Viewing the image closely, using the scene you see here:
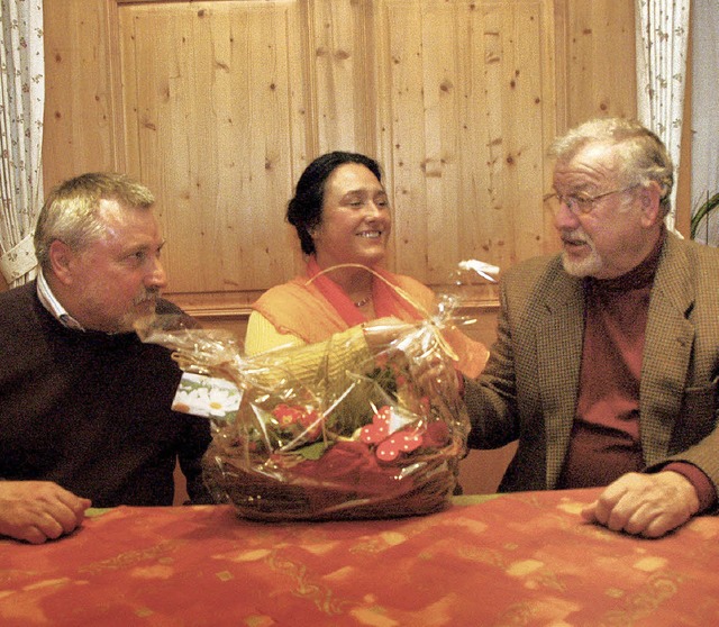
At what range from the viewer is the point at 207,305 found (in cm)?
356

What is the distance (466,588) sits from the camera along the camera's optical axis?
1018 mm

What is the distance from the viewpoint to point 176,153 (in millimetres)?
3521

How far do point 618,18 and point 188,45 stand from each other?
1.82 meters

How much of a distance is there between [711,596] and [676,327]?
0.98m

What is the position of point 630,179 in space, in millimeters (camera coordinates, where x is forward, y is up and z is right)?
(2047, 336, 680)

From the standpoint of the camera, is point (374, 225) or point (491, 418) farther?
point (374, 225)

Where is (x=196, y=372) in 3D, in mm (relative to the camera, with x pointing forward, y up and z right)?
(1276, -92, -255)

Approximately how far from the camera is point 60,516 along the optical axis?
1.29m

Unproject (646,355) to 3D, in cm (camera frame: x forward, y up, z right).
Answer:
(188, -10, 66)

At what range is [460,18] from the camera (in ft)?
11.2

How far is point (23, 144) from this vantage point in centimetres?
344

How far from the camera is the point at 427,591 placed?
3.32 ft

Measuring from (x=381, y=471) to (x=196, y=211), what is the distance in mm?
2548

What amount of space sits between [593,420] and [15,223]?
8.41ft

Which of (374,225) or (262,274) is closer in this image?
(374,225)

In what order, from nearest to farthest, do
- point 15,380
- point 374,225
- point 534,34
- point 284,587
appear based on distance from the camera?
point 284,587 → point 15,380 → point 374,225 → point 534,34

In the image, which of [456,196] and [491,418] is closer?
[491,418]

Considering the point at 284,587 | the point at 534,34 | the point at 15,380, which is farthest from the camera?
the point at 534,34

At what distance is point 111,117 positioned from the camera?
3.52m

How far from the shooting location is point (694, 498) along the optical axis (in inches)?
51.4

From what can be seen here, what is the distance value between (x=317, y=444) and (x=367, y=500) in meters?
0.13

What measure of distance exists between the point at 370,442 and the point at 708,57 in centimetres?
317
